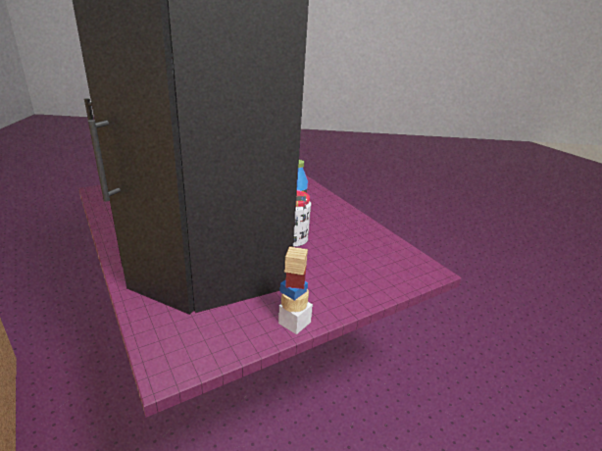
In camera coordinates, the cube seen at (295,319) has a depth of 79 centimeters.
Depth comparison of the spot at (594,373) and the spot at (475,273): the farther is the spot at (475,273).
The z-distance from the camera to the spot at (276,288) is 92 centimeters.
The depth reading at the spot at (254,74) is 67 centimeters.
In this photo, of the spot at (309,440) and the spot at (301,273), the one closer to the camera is the spot at (301,273).
